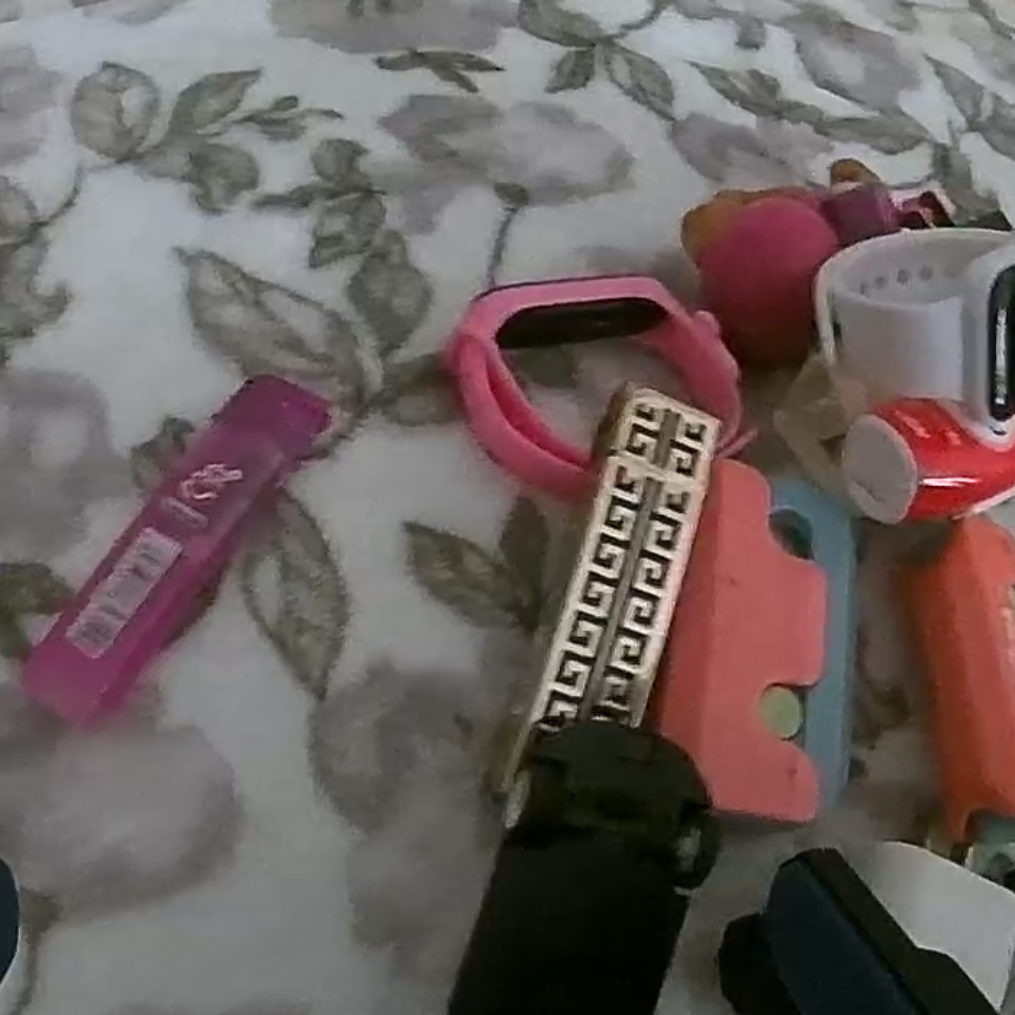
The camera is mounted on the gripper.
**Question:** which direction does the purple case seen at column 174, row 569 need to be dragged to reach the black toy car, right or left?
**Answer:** right

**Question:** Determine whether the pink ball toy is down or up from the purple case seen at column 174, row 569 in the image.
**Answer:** up

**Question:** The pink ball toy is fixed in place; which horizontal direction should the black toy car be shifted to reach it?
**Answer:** right

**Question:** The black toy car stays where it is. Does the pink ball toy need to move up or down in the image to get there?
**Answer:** down

